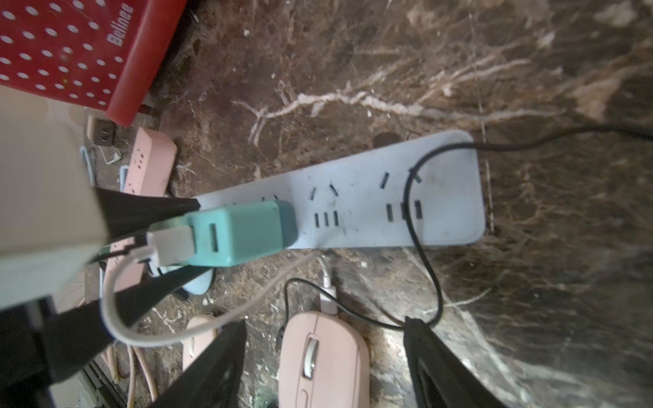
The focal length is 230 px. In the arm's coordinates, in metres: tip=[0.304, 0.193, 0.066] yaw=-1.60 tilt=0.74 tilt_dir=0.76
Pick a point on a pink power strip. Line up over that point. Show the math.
Pink power strip: pixel (155, 149)
Where the gripper would land: (375, 292)
Gap right in the picture: about -0.238 m
Gap up in the picture: about 0.108 m
Picture right, in the arm's axes = (cos(yaw), sin(yaw)) = (cos(-1.60), sin(-1.60)) = (-0.029, -1.000)
Picture up, in the arm's axes = (-sin(yaw), cos(yaw)) = (1.000, -0.029)
Move = gap right * picture right + gap up * picture up = -0.238 * (-0.029, -1.000) + 0.108 * (1.000, -0.029) = (0.115, 0.235) m
New position = tip + move = (0.304, 0.193) + (0.115, 0.235) = (0.419, 0.428) m
Distance to move = sqrt(0.115^2 + 0.235^2) = 0.262 m
Lined up to begin with (within 0.02 m)? 0.262 >= 0.02, so no
